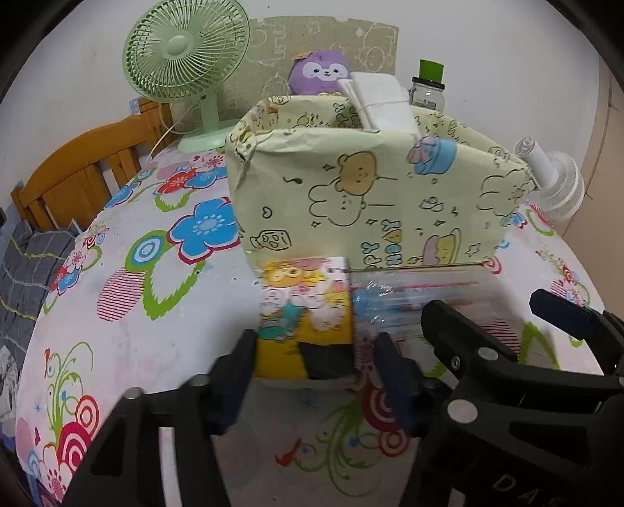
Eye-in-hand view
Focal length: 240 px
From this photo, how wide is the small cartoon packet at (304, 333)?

4.4 cm.

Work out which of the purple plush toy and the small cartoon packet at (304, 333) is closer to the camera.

The small cartoon packet.

